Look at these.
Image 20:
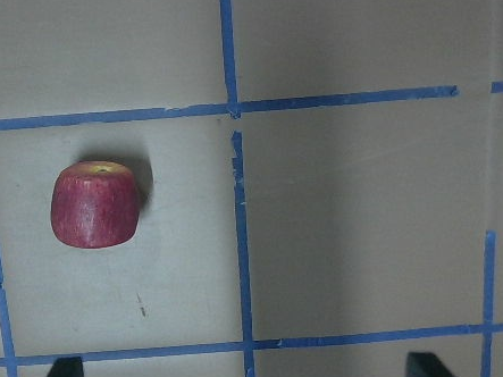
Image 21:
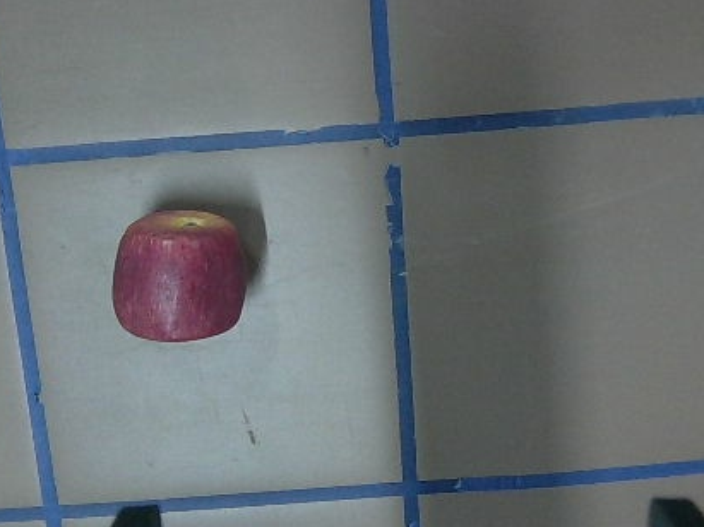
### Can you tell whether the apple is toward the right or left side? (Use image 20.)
left

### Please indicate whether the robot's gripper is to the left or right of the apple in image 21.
right

